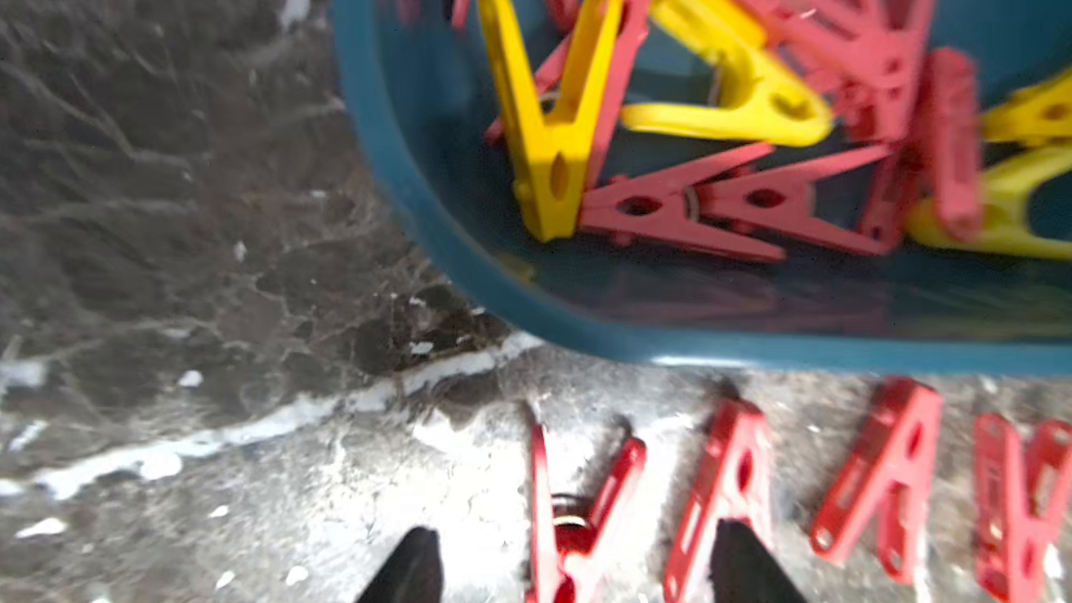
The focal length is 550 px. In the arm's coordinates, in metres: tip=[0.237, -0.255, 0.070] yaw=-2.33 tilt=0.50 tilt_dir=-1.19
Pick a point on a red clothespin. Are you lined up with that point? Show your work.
Red clothespin: at (557, 594)
Going straight down, the gripper lands at: (523, 430)
Error right in the image ≈ 0.008 m
Error up in the image ≈ -0.039 m
Image right, in the arm's axes = (cos(yaw), sin(yaw)) = (cos(-2.33), sin(-2.33)) = (-0.688, -0.725)
Image up, in the arm's axes = (-sin(yaw), cos(yaw)) = (0.725, -0.688)
Move = error right × image right + error up × image up = 0.008 × (-0.688, -0.725) + (-0.039) × (0.725, -0.688) = (-0.034, 0.021) m
New position = tip + move = (0.237, -0.255) + (-0.034, 0.021) = (0.203, -0.234) m
Length of the move = √((-0.034)² + 0.021²) = 0.040 m
Lined up (within 0.02 m)? 0.040 ≥ 0.02, so no
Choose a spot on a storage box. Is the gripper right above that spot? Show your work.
Storage box: at (902, 355)
Going straight down, the gripper lands at: (523, 430)
Error right in the image ≈ 0.055 m
Error up in the image ≈ 0.032 m
Image right, in the arm's axes = (cos(yaw), sin(yaw)) = (cos(-2.33), sin(-2.33)) = (-0.688, -0.725)
Image up, in the arm's axes = (-sin(yaw), cos(yaw)) = (0.725, -0.688)
Move = error right × image right + error up × image up = 0.055 × (-0.688, -0.725) + 0.032 × (0.725, -0.688) = (-0.015, -0.062) m
New position = tip + move = (0.237, -0.255) + (-0.015, -0.062) = (0.222, -0.317) m
Length of the move = √((-0.015)² + (-0.062)²) = 0.064 m
Lined up (within 0.02 m)? 0.064 ≥ 0.02, so no
